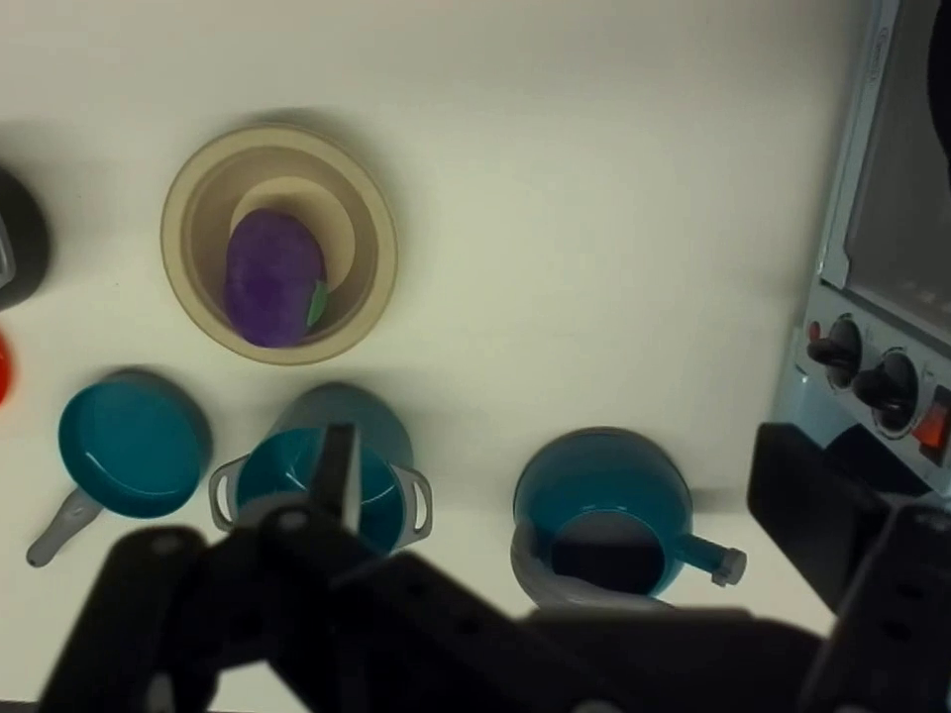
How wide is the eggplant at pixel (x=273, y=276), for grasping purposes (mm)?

62

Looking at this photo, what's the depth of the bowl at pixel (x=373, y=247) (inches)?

18.6

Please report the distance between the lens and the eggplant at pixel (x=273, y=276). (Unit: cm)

44.5

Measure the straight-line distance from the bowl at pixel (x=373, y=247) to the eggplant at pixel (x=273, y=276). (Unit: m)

0.069

